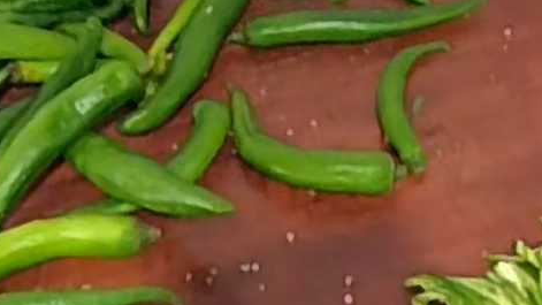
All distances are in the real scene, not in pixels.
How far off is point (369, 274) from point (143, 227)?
11.4 centimetres

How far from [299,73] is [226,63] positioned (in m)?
0.045

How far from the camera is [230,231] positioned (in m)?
0.442

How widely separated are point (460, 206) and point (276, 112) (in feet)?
0.380

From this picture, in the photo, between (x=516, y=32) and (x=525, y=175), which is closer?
(x=525, y=175)

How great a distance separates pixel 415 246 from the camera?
1.412 feet

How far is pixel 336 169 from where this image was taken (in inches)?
17.58

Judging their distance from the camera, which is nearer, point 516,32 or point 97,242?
point 97,242

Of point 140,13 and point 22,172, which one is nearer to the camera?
point 22,172

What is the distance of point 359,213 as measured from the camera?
44.6 centimetres

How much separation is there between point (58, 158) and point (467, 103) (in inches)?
9.02

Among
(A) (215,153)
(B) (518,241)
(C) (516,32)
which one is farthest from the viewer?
(C) (516,32)

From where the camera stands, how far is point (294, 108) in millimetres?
494

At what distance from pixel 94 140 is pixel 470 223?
0.198 m

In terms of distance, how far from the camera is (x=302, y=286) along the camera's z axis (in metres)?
0.420

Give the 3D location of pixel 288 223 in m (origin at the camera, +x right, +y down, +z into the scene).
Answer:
(0.009, 0.036, 0.443)

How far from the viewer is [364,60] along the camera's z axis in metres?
0.516

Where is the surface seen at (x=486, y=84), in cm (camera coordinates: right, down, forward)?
(12.1, -3.9, 49.4)

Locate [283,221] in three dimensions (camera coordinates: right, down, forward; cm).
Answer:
(0.6, 3.5, 44.5)

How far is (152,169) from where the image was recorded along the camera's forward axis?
424 mm

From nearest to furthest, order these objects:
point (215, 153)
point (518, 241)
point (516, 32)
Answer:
point (518, 241) < point (215, 153) < point (516, 32)

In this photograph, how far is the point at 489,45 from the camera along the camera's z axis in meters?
0.512
